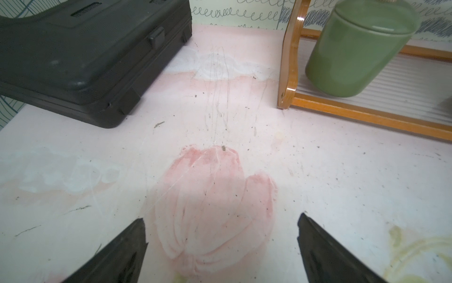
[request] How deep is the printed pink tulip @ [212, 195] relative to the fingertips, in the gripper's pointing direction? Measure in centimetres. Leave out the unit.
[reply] 4.7
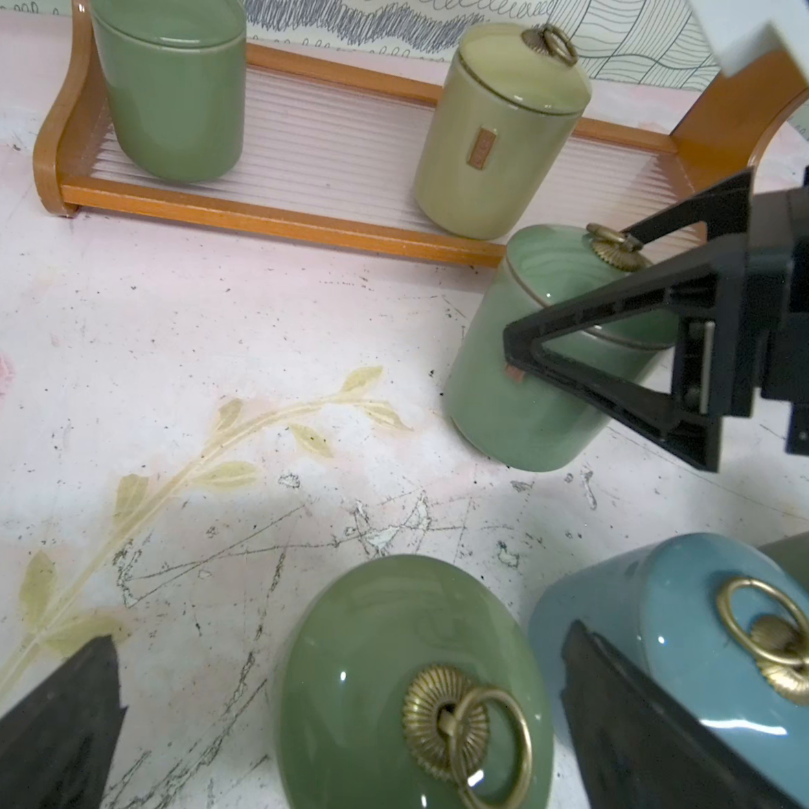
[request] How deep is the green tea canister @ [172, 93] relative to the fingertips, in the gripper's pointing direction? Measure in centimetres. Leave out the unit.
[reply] 20.9
